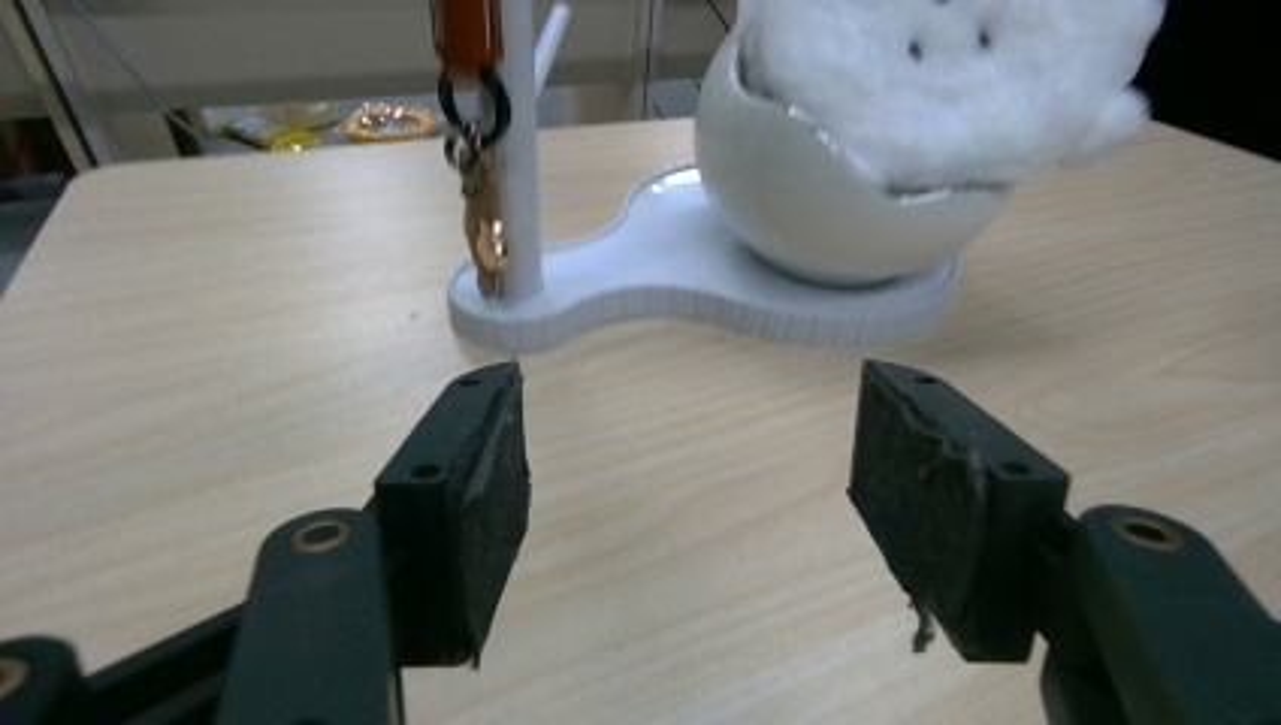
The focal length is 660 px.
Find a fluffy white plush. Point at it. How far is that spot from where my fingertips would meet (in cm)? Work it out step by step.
Where the fingertips would meet: pixel (696, 406), depth ≈ 11.4 cm
Fluffy white plush: pixel (968, 92), depth ≈ 23.8 cm
Ahead = object depth - fingertip depth = 23.8 - 11.4 = 12.4 cm
Right of the fingertips ≈ 11.0 cm
Down from the fingertips ≈ -10.7 cm
Straight-line distance = sqrt(ahead^2 + right^2 + down^2) = sqrt(12.4^2 + 11.0^2 + (-10.7)^2) = 19.7 cm
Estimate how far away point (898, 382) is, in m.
0.10
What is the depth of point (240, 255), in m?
0.30
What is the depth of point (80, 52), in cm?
116.2
